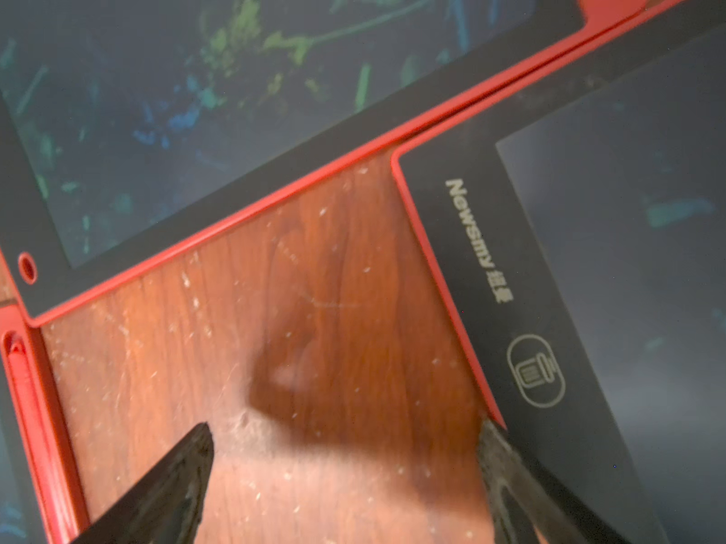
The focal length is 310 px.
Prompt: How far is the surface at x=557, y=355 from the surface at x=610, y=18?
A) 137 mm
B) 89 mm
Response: B

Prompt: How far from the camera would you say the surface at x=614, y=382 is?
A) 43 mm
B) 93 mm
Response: B

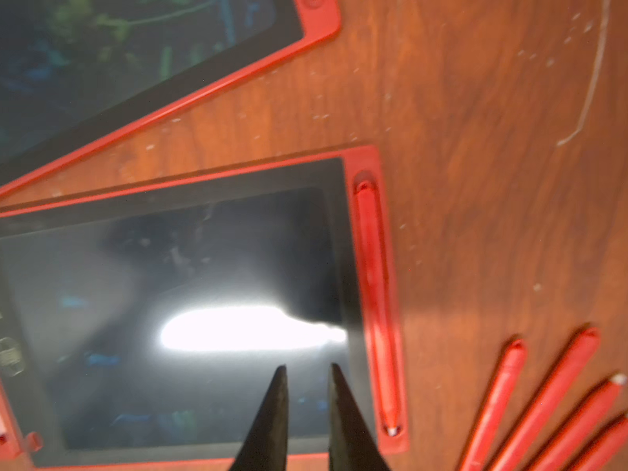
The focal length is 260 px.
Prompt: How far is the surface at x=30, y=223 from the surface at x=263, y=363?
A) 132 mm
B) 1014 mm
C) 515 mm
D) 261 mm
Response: A

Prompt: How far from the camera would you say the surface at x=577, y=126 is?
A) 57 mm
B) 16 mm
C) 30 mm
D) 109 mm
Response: D

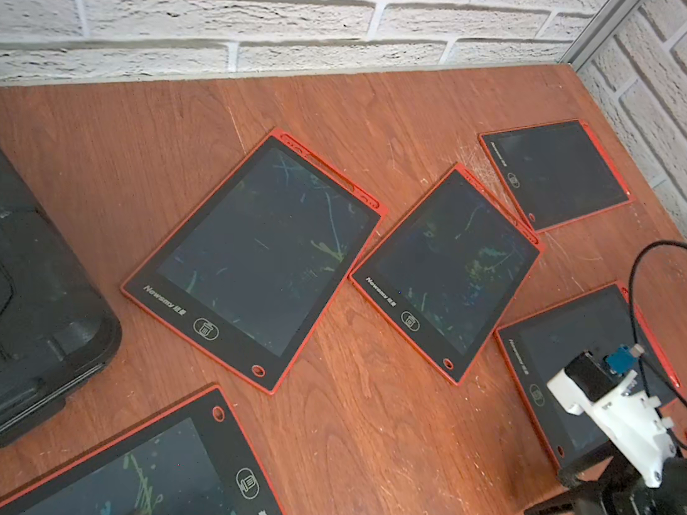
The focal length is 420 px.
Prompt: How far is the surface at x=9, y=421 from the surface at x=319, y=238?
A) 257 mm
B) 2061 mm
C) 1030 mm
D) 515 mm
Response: A

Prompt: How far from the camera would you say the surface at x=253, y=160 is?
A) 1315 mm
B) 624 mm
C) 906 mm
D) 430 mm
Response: D

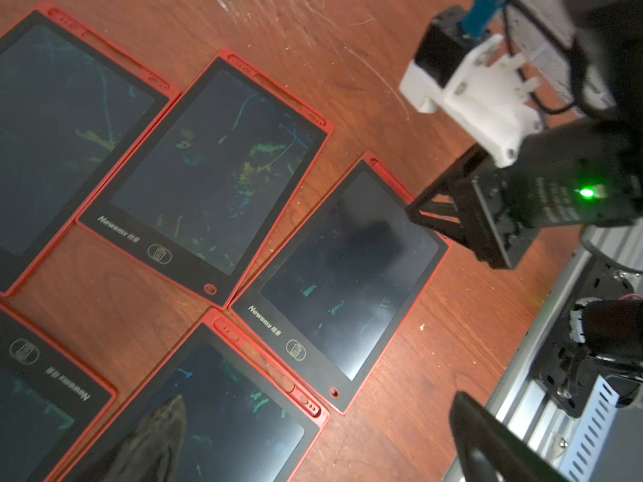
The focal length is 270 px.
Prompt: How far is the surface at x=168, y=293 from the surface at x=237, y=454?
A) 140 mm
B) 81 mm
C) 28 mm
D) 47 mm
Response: A

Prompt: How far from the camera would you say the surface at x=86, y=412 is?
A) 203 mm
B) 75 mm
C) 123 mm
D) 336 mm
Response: A

